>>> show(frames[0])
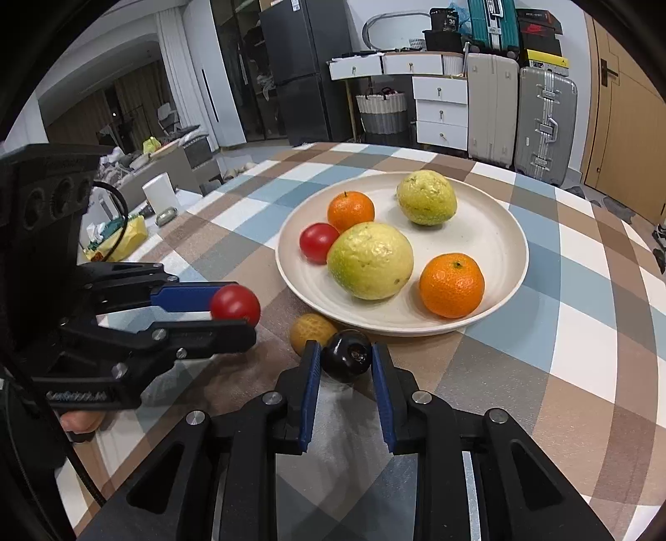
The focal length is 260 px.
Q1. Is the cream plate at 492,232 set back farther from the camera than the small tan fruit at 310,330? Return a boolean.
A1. True

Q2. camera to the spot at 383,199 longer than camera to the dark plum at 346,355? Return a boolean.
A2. True

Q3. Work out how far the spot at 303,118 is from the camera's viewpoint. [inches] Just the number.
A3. 79.5

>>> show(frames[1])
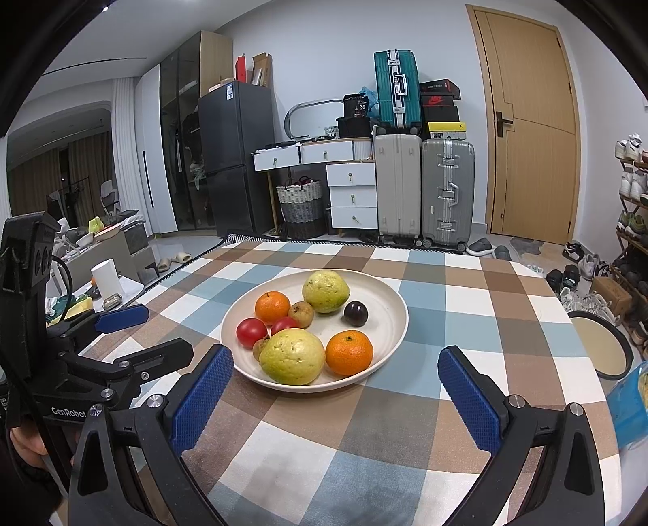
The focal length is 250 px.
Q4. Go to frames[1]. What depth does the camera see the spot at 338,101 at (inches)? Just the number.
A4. 74.7

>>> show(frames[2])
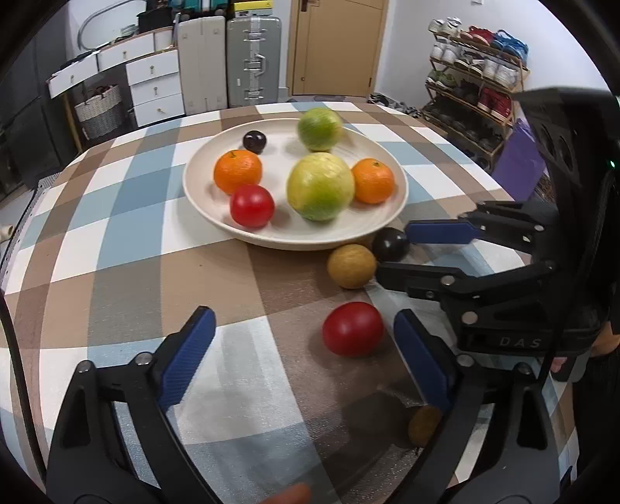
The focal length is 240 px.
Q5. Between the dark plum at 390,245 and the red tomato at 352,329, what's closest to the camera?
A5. red tomato

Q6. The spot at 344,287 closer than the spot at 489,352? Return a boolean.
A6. False

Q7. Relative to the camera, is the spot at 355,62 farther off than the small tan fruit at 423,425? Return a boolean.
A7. True

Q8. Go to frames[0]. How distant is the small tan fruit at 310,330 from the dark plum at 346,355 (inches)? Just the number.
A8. 1.1

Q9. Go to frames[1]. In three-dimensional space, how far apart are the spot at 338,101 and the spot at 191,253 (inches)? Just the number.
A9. 83.4

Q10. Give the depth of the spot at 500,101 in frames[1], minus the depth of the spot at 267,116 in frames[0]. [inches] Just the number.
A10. -37.0

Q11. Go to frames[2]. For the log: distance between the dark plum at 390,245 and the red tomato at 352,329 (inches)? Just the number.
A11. 2.7

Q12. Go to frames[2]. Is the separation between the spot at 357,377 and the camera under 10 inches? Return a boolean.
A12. True

